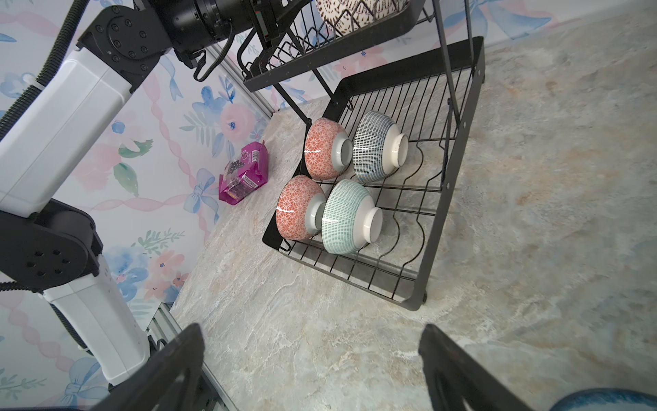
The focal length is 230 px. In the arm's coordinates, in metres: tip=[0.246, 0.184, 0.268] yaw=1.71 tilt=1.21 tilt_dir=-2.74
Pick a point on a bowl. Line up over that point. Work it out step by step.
Bowl: pixel (302, 200)
Spot straight below the gripper: (442, 378)
Offset right in the picture ~ -0.124 m
Offset up in the picture ~ 0.219 m
Picture right, in the arm's axes = (cos(yaw), sin(yaw)) = (cos(1.71), sin(1.71)) = (-0.139, 0.990)
Picture up, in the arm's axes = (-sin(yaw), cos(yaw)) = (-0.990, -0.139)
Move = offset right * picture right + offset up * picture up = -0.124 * (-0.139, 0.990) + 0.219 * (-0.990, -0.139) = (-0.200, -0.153) m
Goal = tip + move = (0.246, 0.184) + (-0.200, -0.153) = (0.046, 0.031) m
Length of the move = sqrt((-0.200)**2 + (-0.153)**2) = 0.252 m
Lined up before the move (within 0.02 m)? 0.252 >= 0.02, so no
